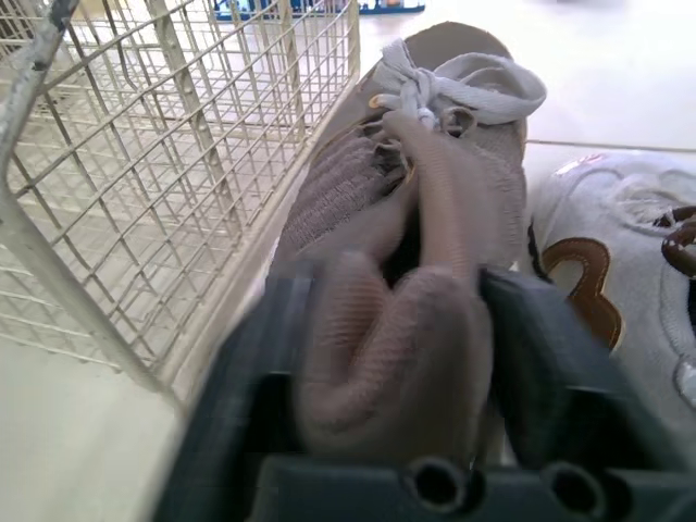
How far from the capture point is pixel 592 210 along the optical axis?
0.534 feet

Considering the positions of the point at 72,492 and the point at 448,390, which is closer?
the point at 448,390

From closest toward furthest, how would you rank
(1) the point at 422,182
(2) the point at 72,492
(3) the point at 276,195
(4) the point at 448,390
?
(4) the point at 448,390 → (1) the point at 422,182 → (2) the point at 72,492 → (3) the point at 276,195

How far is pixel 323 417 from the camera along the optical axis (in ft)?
0.203

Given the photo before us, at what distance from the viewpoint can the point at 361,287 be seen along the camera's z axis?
0.076 meters

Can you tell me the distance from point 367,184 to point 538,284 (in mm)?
59

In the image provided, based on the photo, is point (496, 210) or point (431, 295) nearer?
point (431, 295)

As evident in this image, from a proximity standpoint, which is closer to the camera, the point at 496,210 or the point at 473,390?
the point at 473,390

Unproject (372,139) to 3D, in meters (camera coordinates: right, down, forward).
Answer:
(0.008, -0.040, 0.139)

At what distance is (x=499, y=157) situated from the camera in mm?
140

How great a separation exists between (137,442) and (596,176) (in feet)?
0.696

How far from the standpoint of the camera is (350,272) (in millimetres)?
78

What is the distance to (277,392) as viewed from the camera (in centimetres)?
6.1

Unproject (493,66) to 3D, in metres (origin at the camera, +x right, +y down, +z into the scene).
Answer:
(0.054, -0.073, 0.157)

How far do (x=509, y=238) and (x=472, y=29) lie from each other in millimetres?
101

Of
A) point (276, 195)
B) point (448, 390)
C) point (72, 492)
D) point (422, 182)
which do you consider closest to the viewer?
point (448, 390)

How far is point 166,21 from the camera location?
14.7cm

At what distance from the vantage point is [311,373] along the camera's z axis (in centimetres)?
6.5

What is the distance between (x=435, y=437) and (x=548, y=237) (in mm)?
129

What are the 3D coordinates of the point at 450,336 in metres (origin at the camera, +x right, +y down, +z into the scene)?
(0.016, 0.012, 0.066)

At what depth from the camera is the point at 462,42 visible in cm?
16.6

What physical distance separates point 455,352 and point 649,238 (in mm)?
118
